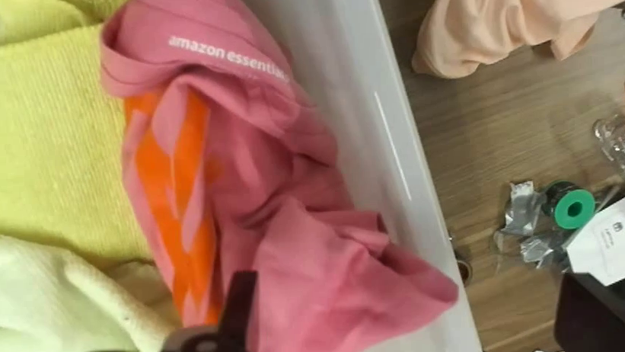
Of the point at x=527, y=210 and the pale green cloth at x=29, y=318, the more remote from the camera is the point at x=527, y=210.
The direct distance between the point at x=554, y=238 and the pale green cloth at x=29, y=318 works out to 59 centimeters.
The point at x=422, y=11 lies at a distance from the point at x=492, y=44 of about 7 centimeters.
Comparing the point at x=554, y=238 with the point at x=422, y=11, the object at greater depth is the point at x=554, y=238.
Relative to the camera, the point at x=492, y=44 sits at a depth of 53 centimeters.
The 3D distance between the point at x=72, y=206 and the point at x=39, y=102 comes to 5 centimeters.
